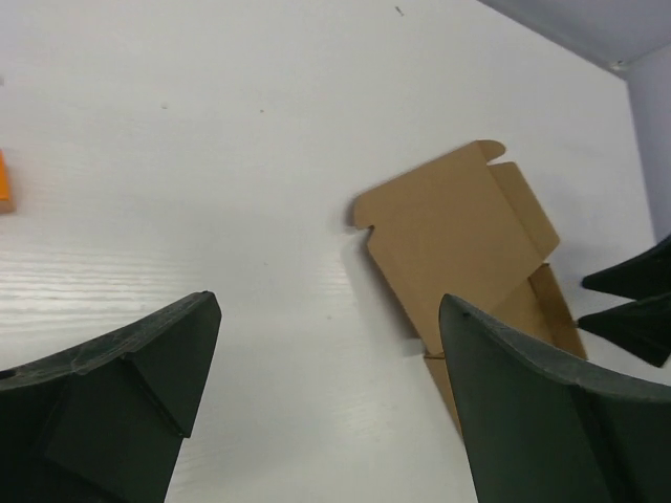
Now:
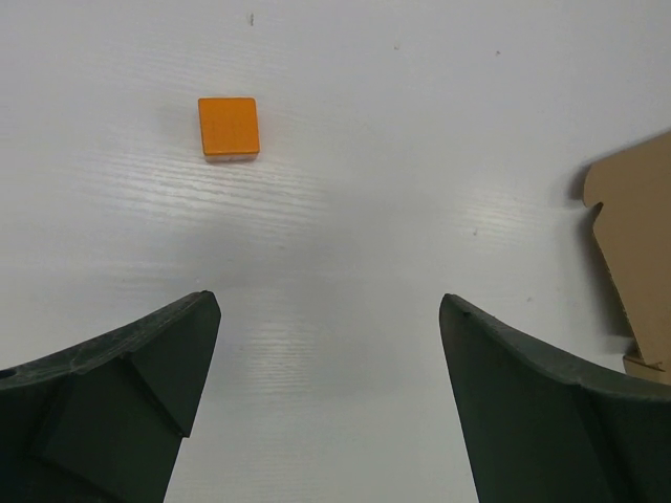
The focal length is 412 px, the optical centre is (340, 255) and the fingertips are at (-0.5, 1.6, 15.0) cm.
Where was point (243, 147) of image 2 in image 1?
out of view
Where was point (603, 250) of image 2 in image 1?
[379, 264]
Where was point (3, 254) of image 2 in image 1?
out of view
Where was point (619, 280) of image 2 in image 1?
[397, 288]
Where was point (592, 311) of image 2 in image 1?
[387, 320]
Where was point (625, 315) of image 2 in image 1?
[409, 319]
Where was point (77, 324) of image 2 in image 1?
out of view
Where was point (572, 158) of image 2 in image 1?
[343, 193]
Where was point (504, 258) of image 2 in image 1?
[298, 282]
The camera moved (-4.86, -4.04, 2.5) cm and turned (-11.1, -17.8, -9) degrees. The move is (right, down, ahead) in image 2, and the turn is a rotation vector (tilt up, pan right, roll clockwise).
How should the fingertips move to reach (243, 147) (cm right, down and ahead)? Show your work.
Same point in image 1: out of view, so can't triangulate
Depth ≈ 21.4 cm
Right of the camera = (x − centre x) × depth ÷ focal length = (243 − 340) × 21.4 ÷ 412 = -5.0 cm
Down from the camera = (y − centre y) × depth ÷ focal length = (147 − 255) × 21.4 ÷ 412 = -5.6 cm
From the fingertips = (right, down, depth) − fingertips = (-5.0, -5.6, 21.4) − (-0.5, 1.6, 15.0) = (-4.5, -7.2, 6.4) cm
Between the fingers? no
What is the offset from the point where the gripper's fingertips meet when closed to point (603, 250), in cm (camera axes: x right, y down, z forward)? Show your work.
Same point in image 1: (379, 264)
Lens distortion: small
With the camera's turn undone = (379, 264) rotated by (11.1, 17.8, 9) degrees = (523, 198)
Parallax in x = 523 − 603 = -80 px
Pixels from centre = 523 − 340 = 183 px
Depth = (focal length × move right − pixels from centre × move ahead) ÷ parallax = (412 × (-4.86) − 183 × 2.5) ÷ (-80) = (-2002.32 − 457.5) ÷ (-80) = -2459.82 ÷ (-80) = 30.7 cm
Right of the camera ≈ 19.9 cm
Down from the camera ≈ -0.3 cm
From the fingertips = (right, down, depth) − fingertips = (19.9, -0.3, 30.7) − (-0.5, 1.6, 15.0) = (20.4, -1.9, 15.7) cm
Between the fingers? no
